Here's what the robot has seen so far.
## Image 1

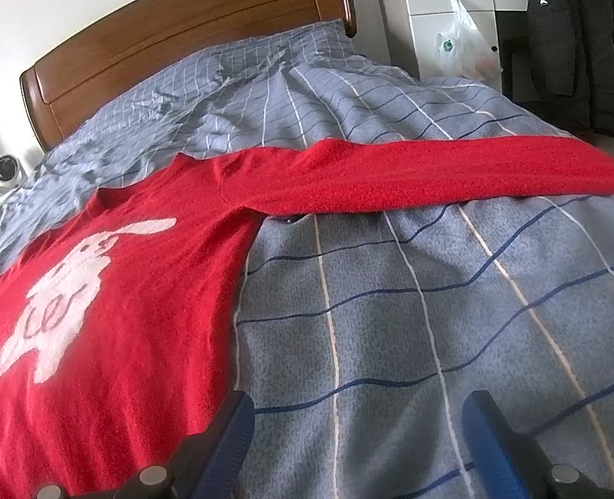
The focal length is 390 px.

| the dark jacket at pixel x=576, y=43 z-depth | 111.9 cm |
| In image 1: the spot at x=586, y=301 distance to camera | 13.9 cm |
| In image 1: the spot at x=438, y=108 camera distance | 37.4 cm |
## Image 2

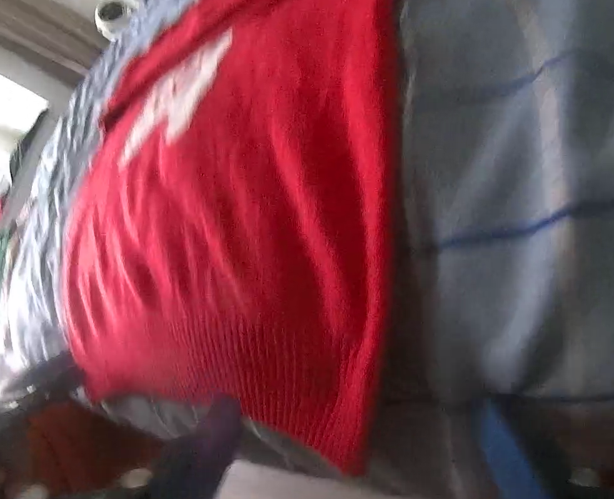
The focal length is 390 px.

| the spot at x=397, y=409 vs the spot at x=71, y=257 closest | The spot at x=397, y=409 |
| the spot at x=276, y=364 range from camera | 12.6 cm |
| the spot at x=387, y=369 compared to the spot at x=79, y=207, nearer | The spot at x=387, y=369 |
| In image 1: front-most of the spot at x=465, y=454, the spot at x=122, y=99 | The spot at x=465, y=454 |
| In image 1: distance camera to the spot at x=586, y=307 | 13.7 cm |
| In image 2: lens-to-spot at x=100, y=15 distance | 176.7 cm |
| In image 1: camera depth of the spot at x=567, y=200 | 19.7 cm |
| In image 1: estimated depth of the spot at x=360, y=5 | 160.9 cm |
